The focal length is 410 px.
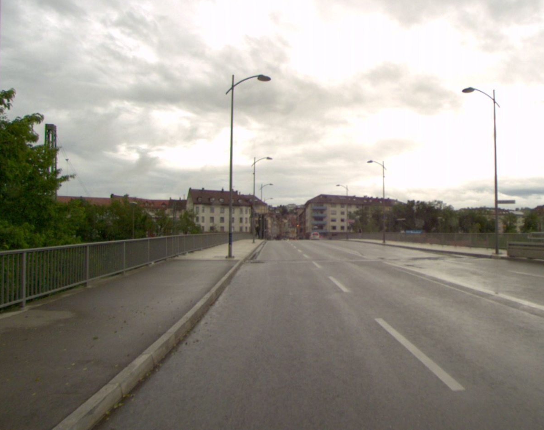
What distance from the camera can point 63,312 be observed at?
8.32 meters

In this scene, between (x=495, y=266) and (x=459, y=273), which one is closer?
(x=459, y=273)

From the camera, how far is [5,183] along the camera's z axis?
7.94 metres

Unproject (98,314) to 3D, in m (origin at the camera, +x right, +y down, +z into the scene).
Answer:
(-2.98, 1.79, 7.99)

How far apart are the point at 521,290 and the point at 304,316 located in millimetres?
5570

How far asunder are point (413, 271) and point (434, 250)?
14287mm

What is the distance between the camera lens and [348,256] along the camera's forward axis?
838 inches

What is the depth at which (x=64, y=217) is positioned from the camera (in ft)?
57.3

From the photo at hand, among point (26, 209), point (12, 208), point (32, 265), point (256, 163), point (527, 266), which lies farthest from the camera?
point (256, 163)

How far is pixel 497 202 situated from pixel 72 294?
18837 millimetres

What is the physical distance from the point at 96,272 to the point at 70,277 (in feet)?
4.40

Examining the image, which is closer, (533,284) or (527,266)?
(533,284)

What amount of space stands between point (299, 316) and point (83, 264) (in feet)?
18.0

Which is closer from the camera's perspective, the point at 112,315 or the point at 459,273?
the point at 112,315

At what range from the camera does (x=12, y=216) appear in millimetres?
16575

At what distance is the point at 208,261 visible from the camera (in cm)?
1863

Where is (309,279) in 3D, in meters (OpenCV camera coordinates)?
(1.29, 2.04, 13.10)

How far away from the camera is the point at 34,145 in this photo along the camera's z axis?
771 centimetres

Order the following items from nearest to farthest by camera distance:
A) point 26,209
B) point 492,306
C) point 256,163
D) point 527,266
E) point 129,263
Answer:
point 492,306, point 129,263, point 527,266, point 26,209, point 256,163

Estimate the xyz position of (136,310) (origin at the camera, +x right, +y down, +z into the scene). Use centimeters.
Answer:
(-239, 178, 819)

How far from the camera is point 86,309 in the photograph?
849 centimetres

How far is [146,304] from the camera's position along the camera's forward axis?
897 cm

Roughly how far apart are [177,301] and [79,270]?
8.45 feet
